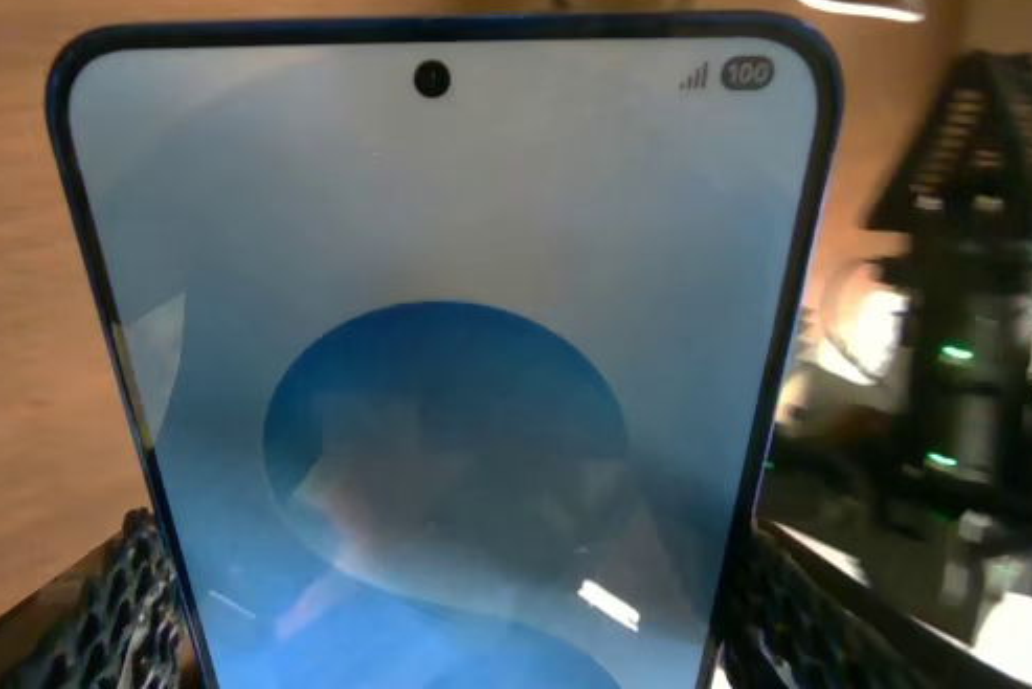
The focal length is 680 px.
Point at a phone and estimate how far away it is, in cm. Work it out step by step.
Pixel: (444, 227)
Endpoints: (113, 359), (787, 348)
Size in pixels = √((787 − 113)² + (359 − 348)²) = 674 px
Real size ≈ 7.7 cm
Depth = focal length × real size / size in pixels = 680 × 7.7 / 674 = 7.8 cm
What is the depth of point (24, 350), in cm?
24.2
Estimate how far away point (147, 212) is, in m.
0.071
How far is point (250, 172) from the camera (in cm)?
6.9
